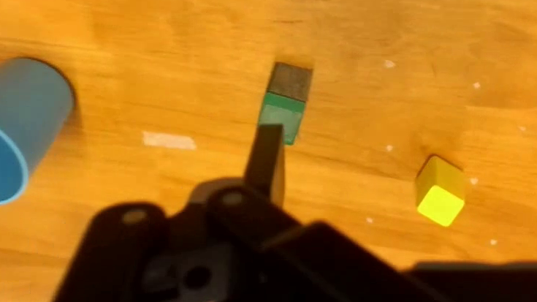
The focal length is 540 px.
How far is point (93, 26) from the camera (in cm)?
37.7
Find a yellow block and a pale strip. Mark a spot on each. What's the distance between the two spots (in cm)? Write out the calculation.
Yellow block: at (440, 192), depth ≈ 38.5 cm
Pale strip: at (168, 139), depth ≈ 42.2 cm
Gap across the image ≈ 21.0 cm
Depth gap = 42.2 - 38.5 = 3.7 cm
Distance = sqrt(gap across the image^2 + depth gap^2) = sqrt(21.0^2 + 3.7^2) = 21.3 cm
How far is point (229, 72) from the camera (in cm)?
38.7
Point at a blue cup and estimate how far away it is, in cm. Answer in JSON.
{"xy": [2, 123], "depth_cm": 32.3}
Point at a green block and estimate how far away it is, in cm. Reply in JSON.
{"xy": [286, 104], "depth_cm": 35.7}
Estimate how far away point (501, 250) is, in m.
0.454
